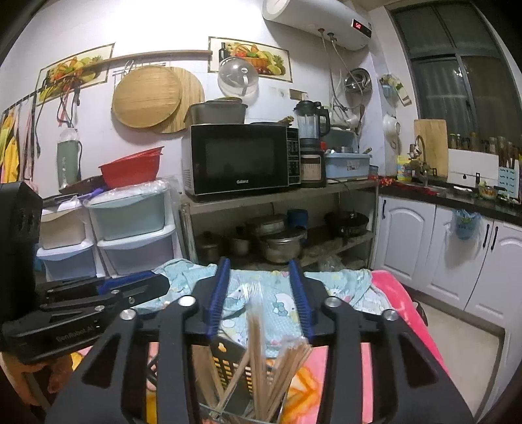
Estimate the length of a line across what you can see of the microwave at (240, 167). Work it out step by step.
Real size: about 27.0 cm
Edge pixels: (239, 124), (242, 194)
Size in the image = sqrt((242 - 239)^2 + (194 - 124)^2) = 70 px
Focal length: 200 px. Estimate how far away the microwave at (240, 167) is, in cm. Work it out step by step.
Depth = focal length * real size / size in the image = 200 * 27.0 / 70 = 77.1 cm
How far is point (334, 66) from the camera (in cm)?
126.5
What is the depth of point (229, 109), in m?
0.684
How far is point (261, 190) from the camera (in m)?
0.817
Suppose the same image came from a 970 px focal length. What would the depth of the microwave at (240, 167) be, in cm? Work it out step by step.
Depth = focal length * real size / size in the image = 970 * 27.0 / 70 = 374.1 cm
